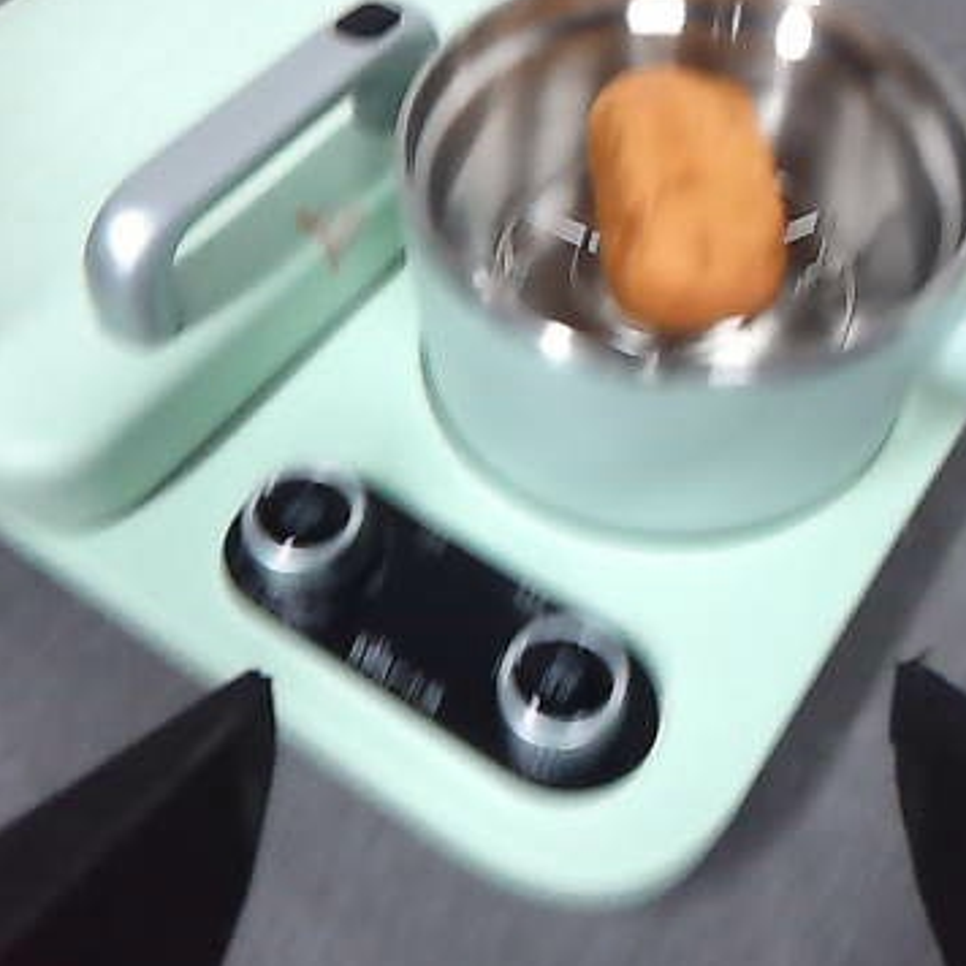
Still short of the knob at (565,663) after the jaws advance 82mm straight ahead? yes
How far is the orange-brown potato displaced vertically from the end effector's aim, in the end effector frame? up: 12mm
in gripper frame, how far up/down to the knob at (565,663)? down: 100mm
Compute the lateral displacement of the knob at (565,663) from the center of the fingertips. left: 4mm
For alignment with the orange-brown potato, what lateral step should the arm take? right: 28mm
